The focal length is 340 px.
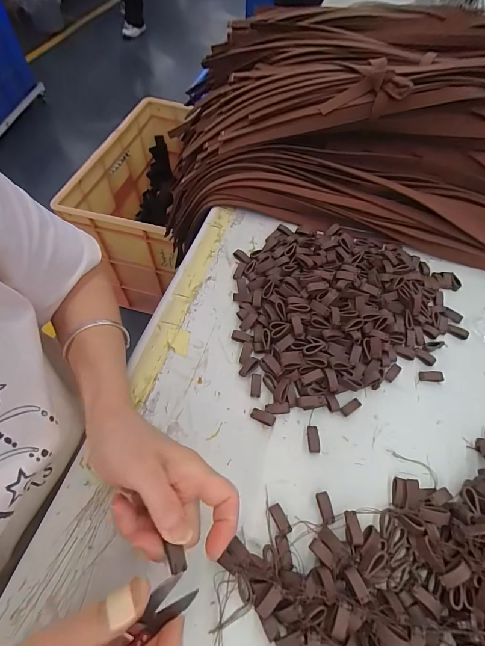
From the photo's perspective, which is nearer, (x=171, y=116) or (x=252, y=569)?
(x=252, y=569)

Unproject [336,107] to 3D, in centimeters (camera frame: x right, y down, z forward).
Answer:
(12.3, -28.3, 44.4)

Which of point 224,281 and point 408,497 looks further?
point 224,281

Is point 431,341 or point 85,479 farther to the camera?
point 431,341

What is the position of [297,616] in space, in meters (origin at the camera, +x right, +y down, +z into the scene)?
(0.038, 0.205, 0.237)

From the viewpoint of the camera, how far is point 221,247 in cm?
43.0

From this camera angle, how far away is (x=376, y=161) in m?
0.467

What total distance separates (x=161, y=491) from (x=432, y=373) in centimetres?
29.2

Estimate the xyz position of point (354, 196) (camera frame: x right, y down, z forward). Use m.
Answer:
(0.150, -0.169, 0.452)

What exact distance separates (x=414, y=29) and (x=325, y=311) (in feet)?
1.926

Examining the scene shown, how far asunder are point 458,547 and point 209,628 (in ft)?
0.637

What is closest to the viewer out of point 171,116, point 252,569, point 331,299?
point 252,569

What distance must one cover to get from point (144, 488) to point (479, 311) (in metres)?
0.412

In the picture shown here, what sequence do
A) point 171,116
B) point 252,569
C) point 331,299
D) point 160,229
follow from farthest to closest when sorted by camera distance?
point 171,116 > point 160,229 > point 331,299 > point 252,569

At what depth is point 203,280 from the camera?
1.319 feet

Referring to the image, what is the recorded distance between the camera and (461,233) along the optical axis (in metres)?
0.433

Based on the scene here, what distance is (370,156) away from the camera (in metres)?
0.466

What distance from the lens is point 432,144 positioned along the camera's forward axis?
449 mm

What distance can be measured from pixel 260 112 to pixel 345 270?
26.5 cm

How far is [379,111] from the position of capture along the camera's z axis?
0.437 metres

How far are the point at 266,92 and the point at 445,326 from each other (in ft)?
1.298

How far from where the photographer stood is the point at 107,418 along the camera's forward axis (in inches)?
9.36

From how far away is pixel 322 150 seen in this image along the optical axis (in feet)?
1.522
